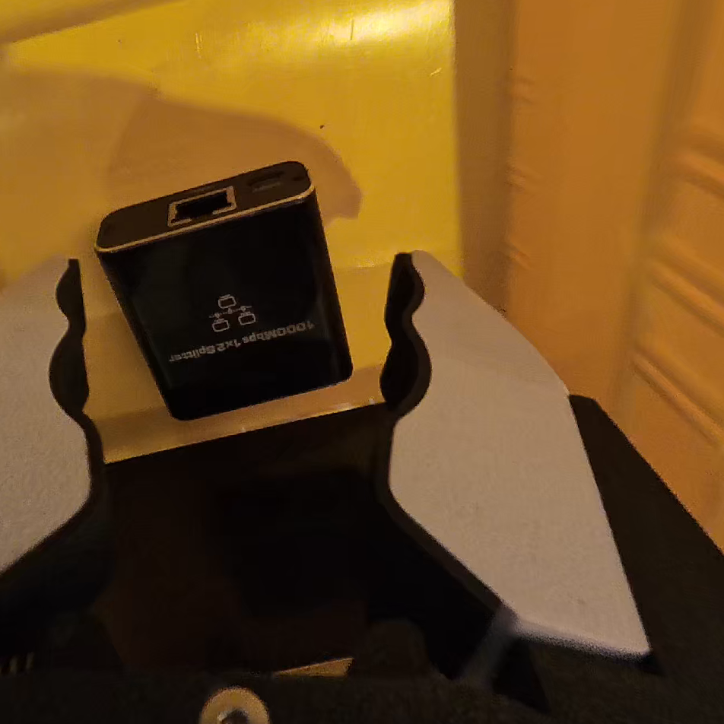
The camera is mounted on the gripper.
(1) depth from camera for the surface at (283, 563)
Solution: Its depth is about 18.2 cm.
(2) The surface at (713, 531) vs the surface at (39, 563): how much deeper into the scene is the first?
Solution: The gap is 8.0 cm.
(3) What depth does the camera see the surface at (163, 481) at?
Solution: Depth: 19.2 cm.
